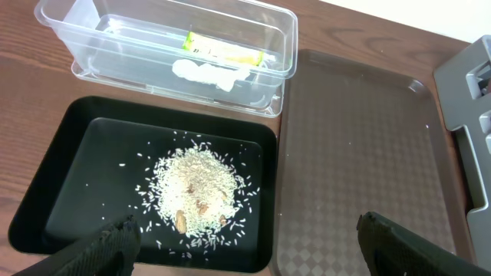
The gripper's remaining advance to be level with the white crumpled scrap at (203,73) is 10.7 inches.
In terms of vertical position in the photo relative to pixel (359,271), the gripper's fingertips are further up.
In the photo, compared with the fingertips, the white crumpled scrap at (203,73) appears higher.
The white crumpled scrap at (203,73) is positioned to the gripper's left.
